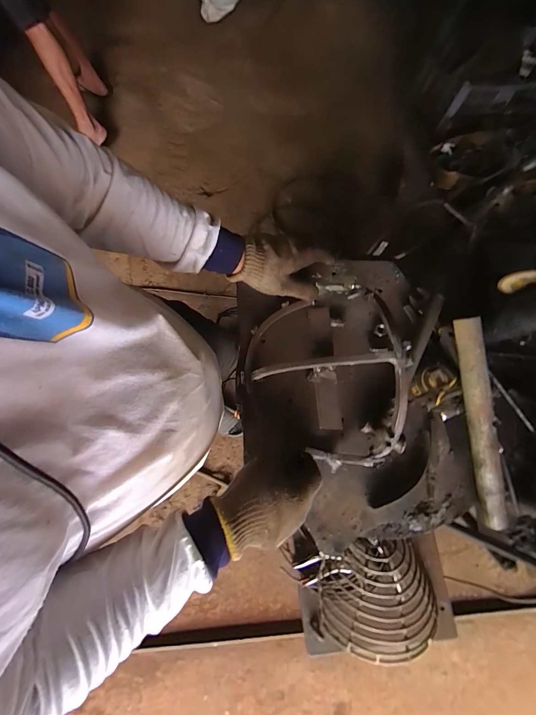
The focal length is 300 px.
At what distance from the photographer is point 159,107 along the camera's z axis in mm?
1359

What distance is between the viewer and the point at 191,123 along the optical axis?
4.588 feet

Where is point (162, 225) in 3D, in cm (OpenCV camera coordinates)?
(-12.5, -15.8, 34.3)

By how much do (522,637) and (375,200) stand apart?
5.581ft

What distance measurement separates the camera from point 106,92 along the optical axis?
1.30m

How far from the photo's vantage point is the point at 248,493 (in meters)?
0.35

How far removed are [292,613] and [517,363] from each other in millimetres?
1196

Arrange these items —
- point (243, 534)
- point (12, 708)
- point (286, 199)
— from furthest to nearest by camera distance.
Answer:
point (286, 199) → point (243, 534) → point (12, 708)

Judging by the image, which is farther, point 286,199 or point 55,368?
point 286,199

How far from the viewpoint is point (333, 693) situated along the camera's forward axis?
3.591 feet

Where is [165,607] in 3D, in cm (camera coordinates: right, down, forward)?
(-9.8, 23.6, 30.4)

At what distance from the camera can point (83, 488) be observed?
23.7 centimetres

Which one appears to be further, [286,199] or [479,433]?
[286,199]

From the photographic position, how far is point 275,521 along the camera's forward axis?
0.35m

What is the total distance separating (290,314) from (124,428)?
0.966 feet

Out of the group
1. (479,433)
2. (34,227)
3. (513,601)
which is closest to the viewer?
(34,227)

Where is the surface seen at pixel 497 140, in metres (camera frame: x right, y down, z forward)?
(0.896, -0.856, 1.140)

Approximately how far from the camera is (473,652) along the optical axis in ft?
3.47

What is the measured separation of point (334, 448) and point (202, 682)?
1189mm

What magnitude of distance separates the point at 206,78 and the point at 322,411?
1.75m

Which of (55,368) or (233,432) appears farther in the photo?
(233,432)

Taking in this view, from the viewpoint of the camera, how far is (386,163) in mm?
1348

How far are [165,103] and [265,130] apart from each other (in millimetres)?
504
